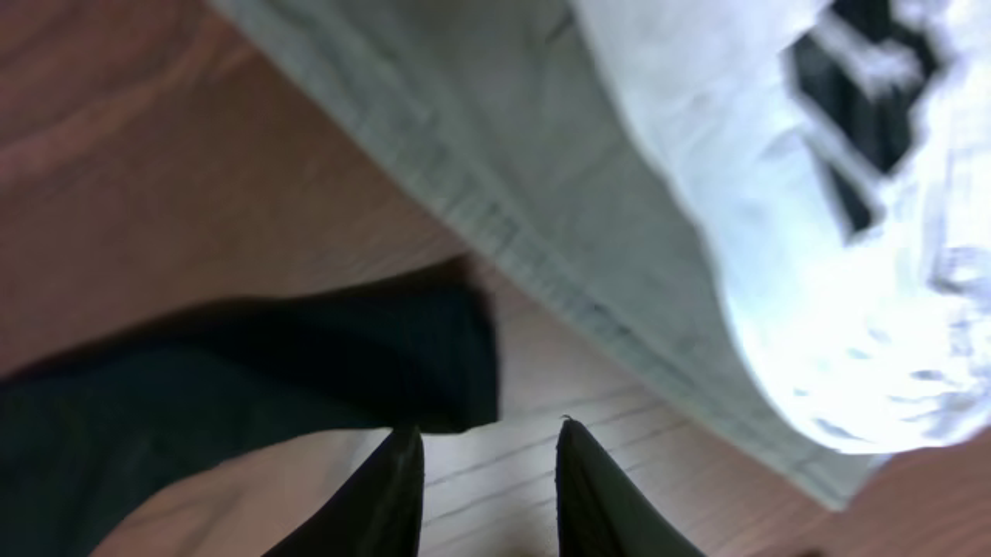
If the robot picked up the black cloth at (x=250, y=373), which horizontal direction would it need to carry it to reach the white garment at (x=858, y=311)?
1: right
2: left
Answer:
1
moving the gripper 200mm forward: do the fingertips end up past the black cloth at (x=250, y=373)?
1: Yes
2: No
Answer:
1
